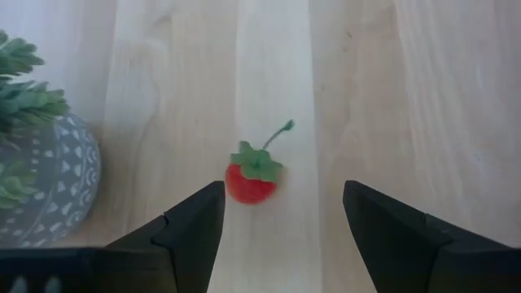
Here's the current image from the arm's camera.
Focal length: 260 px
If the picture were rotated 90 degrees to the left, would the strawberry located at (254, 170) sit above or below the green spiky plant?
above
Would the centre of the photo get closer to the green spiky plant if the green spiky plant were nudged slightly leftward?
no
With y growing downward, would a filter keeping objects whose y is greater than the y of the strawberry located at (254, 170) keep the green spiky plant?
no
